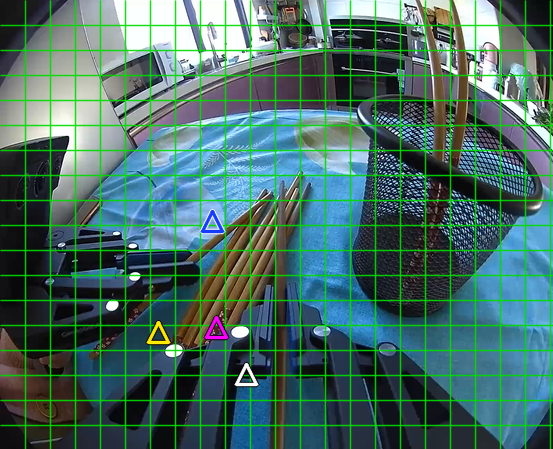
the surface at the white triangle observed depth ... 0.066 m
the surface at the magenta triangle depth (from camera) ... 0.116 m
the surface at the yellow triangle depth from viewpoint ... 0.123 m
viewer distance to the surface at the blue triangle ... 0.181 m
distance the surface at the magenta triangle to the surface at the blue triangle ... 0.097 m
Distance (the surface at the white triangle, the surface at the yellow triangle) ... 0.095 m
